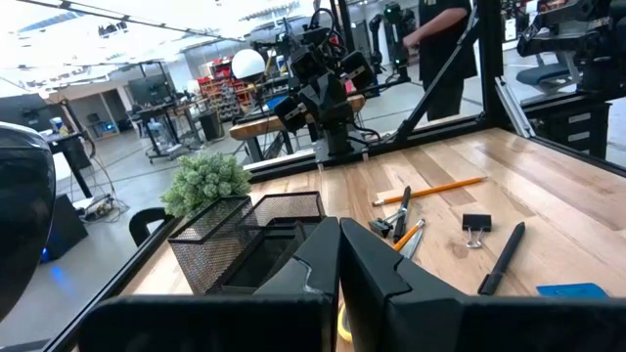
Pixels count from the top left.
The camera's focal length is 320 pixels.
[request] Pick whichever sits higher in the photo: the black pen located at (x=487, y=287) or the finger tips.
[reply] The finger tips
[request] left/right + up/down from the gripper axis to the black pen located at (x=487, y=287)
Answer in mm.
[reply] 153 mm right; 144 mm down
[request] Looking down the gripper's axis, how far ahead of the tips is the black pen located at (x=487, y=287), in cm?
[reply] Approx. 15.0 cm
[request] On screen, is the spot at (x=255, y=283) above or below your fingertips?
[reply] Below
